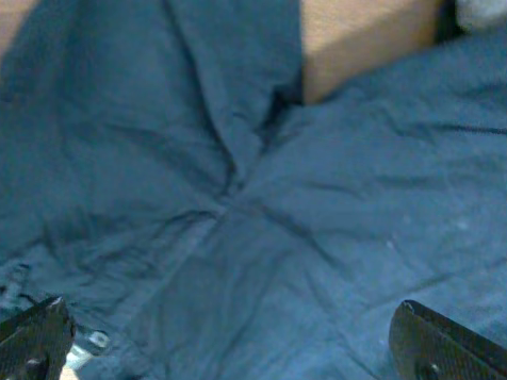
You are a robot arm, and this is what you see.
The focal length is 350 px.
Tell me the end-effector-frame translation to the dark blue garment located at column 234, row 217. Right by 3 mm / down by 93 mm / forward by 224 mm.
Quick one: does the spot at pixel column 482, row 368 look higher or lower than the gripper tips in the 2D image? Lower.
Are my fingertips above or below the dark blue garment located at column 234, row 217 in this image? Below.
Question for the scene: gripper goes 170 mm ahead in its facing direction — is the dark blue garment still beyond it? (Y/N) Y.
